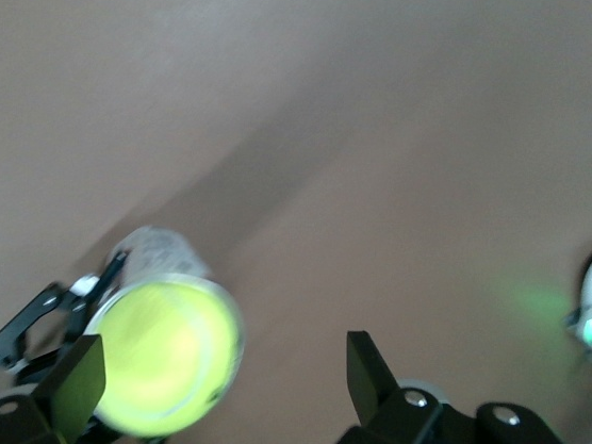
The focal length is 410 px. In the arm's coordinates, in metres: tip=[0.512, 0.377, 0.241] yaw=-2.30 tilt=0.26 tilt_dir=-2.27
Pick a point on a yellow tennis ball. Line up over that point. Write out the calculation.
Yellow tennis ball: pixel (169, 329)
Going straight down, the gripper lands at: (202, 285)
Error right in the image ≈ -0.019 m
Error up in the image ≈ -0.022 m
Image right, in the arm's axes = (cos(yaw), sin(yaw)) = (cos(-2.30), sin(-2.30)) = (-0.666, -0.746)
Image up, in the arm's axes = (-sin(yaw), cos(yaw)) = (0.746, -0.666)
Move = error right × image right + error up × image up = -0.019 × (-0.666, -0.746) + (-0.022) × (0.746, -0.666) = (-0.004, 0.029) m
New position = tip + move = (0.512, 0.377) + (-0.004, 0.029) = (0.508, 0.406) m
Distance to move = √((-0.004)² + 0.029²) = 0.029 m
Already lined up (within 0.02 m)? 0.029 ≥ 0.02, so no
